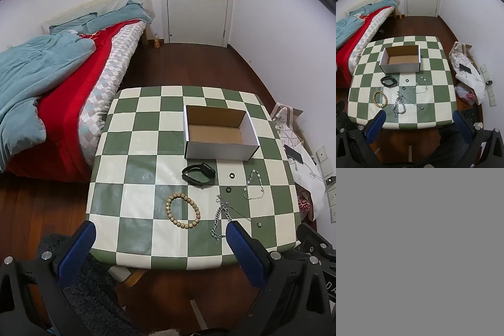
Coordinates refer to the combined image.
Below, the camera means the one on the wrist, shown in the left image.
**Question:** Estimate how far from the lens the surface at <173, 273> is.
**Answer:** Approx. 0.633 m

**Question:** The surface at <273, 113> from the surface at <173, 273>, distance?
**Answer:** Approx. 1.030 m

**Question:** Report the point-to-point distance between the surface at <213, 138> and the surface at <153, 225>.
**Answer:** Approx. 0.278 m

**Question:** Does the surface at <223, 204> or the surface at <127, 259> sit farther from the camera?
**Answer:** The surface at <223, 204>

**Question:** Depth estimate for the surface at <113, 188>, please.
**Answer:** Approx. 0.366 m

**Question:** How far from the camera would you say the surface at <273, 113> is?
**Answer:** Approx. 0.761 m

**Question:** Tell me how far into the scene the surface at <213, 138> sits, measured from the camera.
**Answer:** Approx. 0.428 m

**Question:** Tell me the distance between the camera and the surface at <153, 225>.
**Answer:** Approx. 0.327 m

